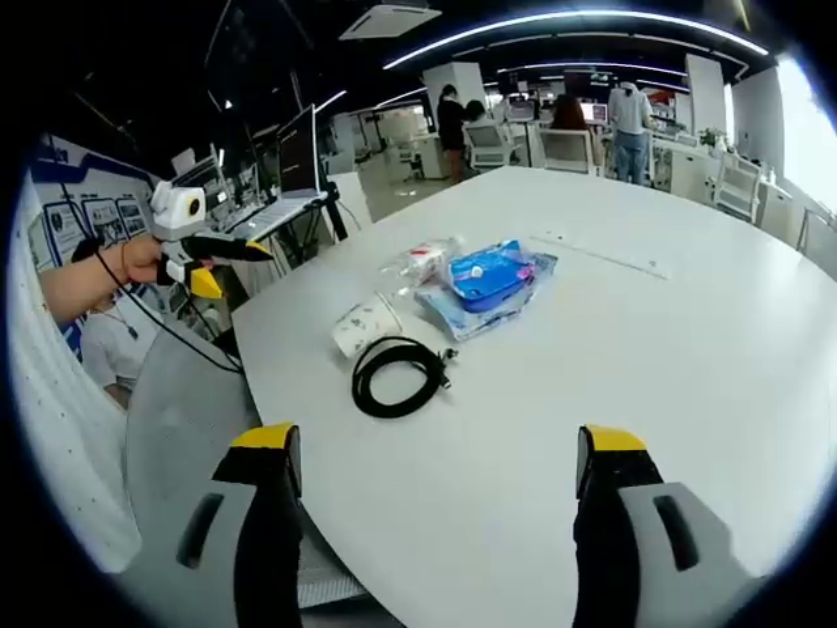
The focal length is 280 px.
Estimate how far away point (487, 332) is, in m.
0.352
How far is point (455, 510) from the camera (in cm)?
18.8
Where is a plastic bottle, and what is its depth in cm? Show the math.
Pixel: (425, 261)
Edges: (409, 250), (429, 278)
Apparent span = sqrt((429 - 409)**2 + (278 - 250)**2) = 34 px
Physical span ~ 5.6 cm
Depth = focal length * physical span / apparent span = 280 * 5.6 / 34 = 46.1 cm
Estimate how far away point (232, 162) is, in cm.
340.2
